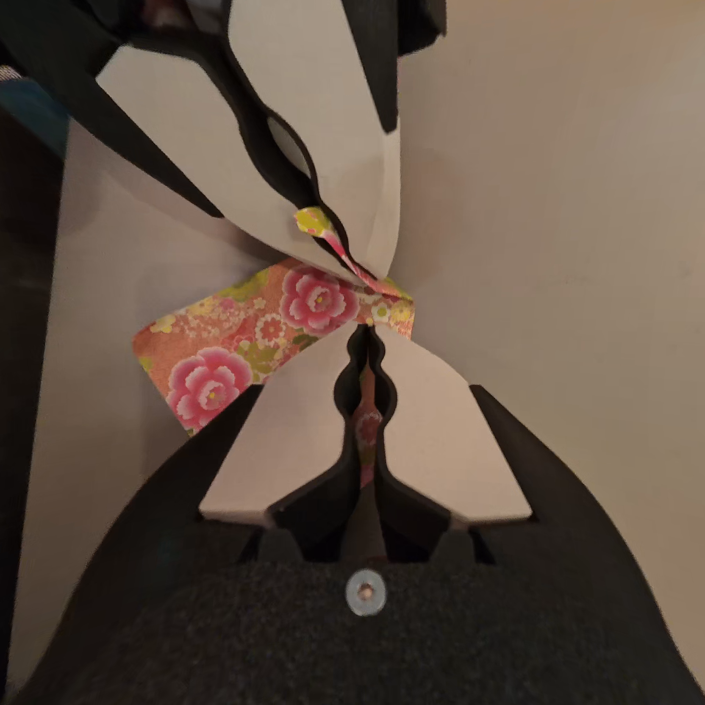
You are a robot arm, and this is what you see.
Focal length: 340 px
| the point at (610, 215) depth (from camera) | 15.2 cm |
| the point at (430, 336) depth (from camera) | 14.6 cm |
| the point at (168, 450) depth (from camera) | 14.1 cm |
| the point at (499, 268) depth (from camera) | 15.0 cm |
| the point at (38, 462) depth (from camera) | 14.0 cm |
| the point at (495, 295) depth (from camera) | 14.8 cm |
